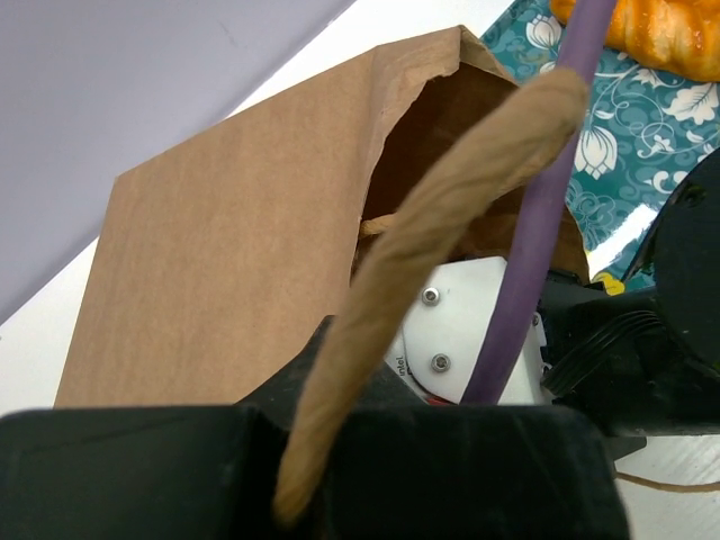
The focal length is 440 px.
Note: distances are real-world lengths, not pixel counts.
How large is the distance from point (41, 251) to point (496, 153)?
22.20 inches

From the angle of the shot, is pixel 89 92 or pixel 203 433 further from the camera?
pixel 89 92

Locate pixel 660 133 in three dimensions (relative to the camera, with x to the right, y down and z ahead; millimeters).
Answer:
(241, -116, 353)

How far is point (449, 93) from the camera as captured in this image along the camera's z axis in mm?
174

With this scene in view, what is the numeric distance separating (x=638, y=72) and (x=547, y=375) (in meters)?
0.346

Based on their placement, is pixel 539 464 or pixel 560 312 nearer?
pixel 539 464

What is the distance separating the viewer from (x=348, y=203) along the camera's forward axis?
15.5 centimetres

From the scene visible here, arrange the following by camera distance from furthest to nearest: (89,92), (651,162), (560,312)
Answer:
1. (89,92)
2. (651,162)
3. (560,312)

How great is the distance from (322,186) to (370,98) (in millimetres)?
36

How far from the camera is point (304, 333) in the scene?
153 mm

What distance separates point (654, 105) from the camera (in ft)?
1.187

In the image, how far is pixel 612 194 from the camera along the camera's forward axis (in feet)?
1.142

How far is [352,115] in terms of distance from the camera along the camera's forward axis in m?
0.168

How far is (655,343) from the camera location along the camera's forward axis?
0.485 ft

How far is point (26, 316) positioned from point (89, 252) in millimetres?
99

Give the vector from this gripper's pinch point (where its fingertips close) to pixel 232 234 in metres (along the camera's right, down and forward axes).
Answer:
(-0.053, -0.035, 0.048)

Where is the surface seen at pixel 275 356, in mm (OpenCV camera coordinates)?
(-32, 29, 160)

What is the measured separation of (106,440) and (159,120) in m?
0.508

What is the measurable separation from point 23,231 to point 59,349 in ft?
0.421

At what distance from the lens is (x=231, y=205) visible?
0.204 m

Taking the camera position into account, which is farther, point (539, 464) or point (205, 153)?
point (205, 153)

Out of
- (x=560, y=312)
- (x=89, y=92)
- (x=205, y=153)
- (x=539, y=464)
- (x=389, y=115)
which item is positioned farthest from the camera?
(x=89, y=92)

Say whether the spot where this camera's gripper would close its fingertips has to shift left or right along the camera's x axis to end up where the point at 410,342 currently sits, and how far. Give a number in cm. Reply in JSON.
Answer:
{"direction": "right", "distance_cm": 2.0}

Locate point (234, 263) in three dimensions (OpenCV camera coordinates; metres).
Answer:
(-0.056, -0.005, 0.191)

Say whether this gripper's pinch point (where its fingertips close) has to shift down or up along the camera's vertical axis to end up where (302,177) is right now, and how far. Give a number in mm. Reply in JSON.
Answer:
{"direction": "up", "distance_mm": 56}

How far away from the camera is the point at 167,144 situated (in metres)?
0.492

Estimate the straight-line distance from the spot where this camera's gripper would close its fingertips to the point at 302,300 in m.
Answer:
0.020
